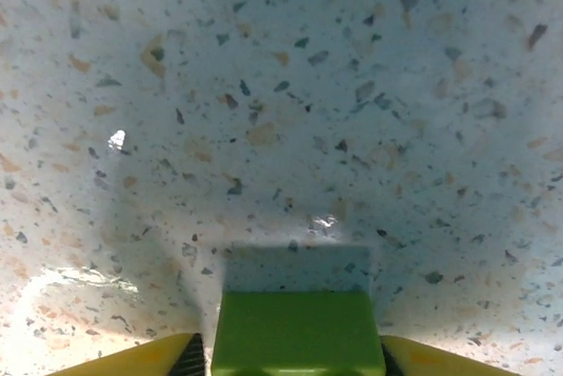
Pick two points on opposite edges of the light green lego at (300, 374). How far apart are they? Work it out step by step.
Actual size ≈ 3.0 cm
Edges: (212, 374), (384, 374)
Size in pixels = 384 - 212 = 172 px
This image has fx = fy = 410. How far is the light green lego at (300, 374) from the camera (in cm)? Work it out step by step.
Distance from the camera = focal length * actual size / size in pixels = 410 * 3.0 / 172 = 7.2 cm
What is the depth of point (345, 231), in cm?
7.9
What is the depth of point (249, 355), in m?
0.073
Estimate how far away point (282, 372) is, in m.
0.071
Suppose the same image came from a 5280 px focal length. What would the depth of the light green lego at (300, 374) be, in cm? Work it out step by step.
Distance from the camera = focal length * actual size / size in pixels = 5280 * 3.0 / 172 = 92.1 cm
